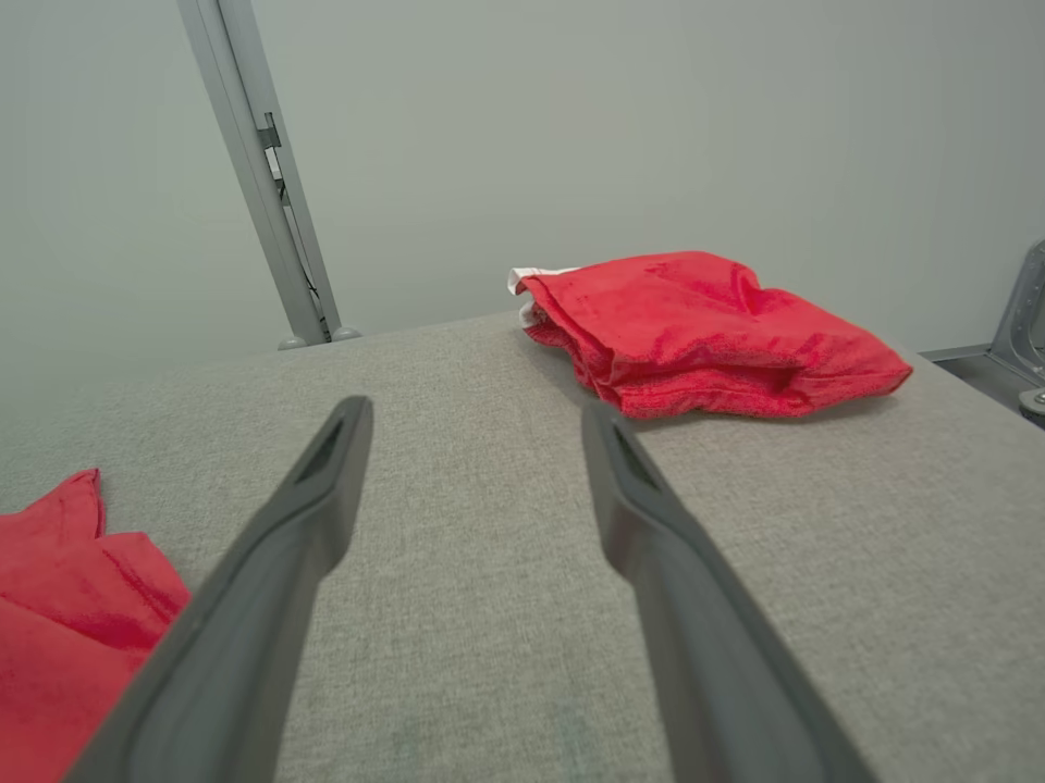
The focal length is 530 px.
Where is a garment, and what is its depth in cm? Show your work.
Pixel: (683, 338)
Opposite edges: (531, 337), (866, 332)
Size in pixels = sqrt((866 - 531)^2 + (337 - 332)^2) = 335 px
True size ≈ 17.3 cm
Depth = focal length * true size / size in pixels = 530 * 17.3 / 335 = 27.4 cm
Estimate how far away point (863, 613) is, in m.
0.169
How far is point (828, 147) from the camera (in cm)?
61.7
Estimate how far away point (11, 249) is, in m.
0.584
